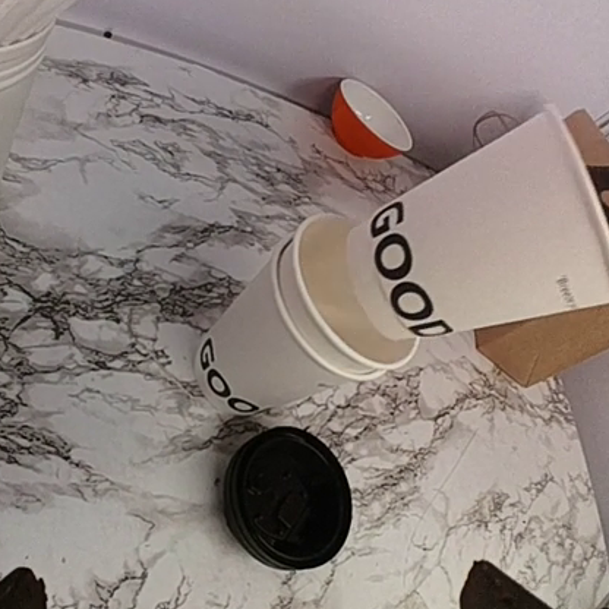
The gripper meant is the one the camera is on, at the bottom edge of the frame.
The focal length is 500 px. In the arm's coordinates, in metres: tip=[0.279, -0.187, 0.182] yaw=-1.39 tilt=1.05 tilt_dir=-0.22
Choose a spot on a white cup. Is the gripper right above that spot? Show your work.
White cup: at (499, 240)
Going straight down, the gripper lands at: (65, 583)
Error right in the image ≈ 0.091 m
Error up in the image ≈ 0.112 m
Image right, in the arm's axes = (cos(yaw), sin(yaw)) = (cos(-1.39), sin(-1.39)) = (0.180, -0.984)
Image up, in the arm's axes = (-sin(yaw), cos(yaw)) = (0.984, 0.180)
Move = error right × image right + error up × image up = 0.091 × (0.180, -0.984) + 0.112 × (0.984, 0.180) = (0.127, -0.069) m
Goal = tip + move = (0.279, -0.187) + (0.127, -0.069) = (0.406, -0.256) m
Length of the move = √(0.127² + (-0.069)²) = 0.145 m
Lined up (within 0.02 m)? 0.145 ≥ 0.02, so no
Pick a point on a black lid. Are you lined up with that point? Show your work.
Black lid: at (289, 499)
Going straight down, the gripper lands at: (65, 583)
Error right in the image ≈ 0.133 m
Error up in the image ≈ 0.056 m
Image right, in the arm's axes = (cos(yaw), sin(yaw)) = (cos(-1.39), sin(-1.39)) = (0.180, -0.984)
Image up, in the arm's axes = (-sin(yaw), cos(yaw)) = (0.984, 0.180)
Move = error right × image right + error up × image up = 0.133 × (0.180, -0.984) + 0.056 × (0.984, 0.180) = (0.079, -0.121) m
Goal = tip + move = (0.279, -0.187) + (0.079, -0.121) = (0.358, -0.308) m
Length of the move = √(0.079² + (-0.121)²) = 0.145 m
Lined up (within 0.02 m)? 0.145 ≥ 0.02, so no
